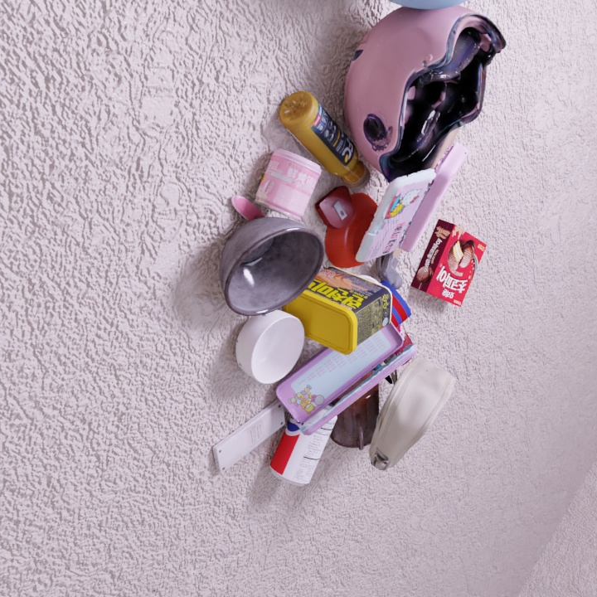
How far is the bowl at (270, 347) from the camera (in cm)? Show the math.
Endpoints: (270, 311), (270, 384)
True size ≈ 10.2 cm
Apparent size = 384 - 311 = 73 px
Focal length ≈ 760 px
Depth = focal length · true size / apparent size = 760 · 10.2 / 73 = 106.2 cm
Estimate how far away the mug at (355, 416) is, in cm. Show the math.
Endpoints: (379, 384), (358, 449)
True size ≈ 11.3 cm
Apparent size = √((379 - 358)² + (449 - 384)²) = 68 px
Depth = focal length · true size / apparent size = 760 · 11.3 / 68 = 126.3 cm
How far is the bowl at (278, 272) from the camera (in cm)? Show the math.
Endpoints: (219, 265), (322, 265)
True size ≈ 13.2 cm
Apparent size = 322 - 219 = 103 px
Depth = focal length · true size / apparent size = 760 · 13.2 / 103 = 97.4 cm
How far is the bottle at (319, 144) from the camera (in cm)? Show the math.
Endpoints: (285, 97), (366, 182)
True size ≈ 15.9 cm
Apparent size = √((366 - 285)² + (182 - 97)²) = 117 px
Depth = focal length · true size / apparent size = 760 · 15.9 / 117 = 103.3 cm
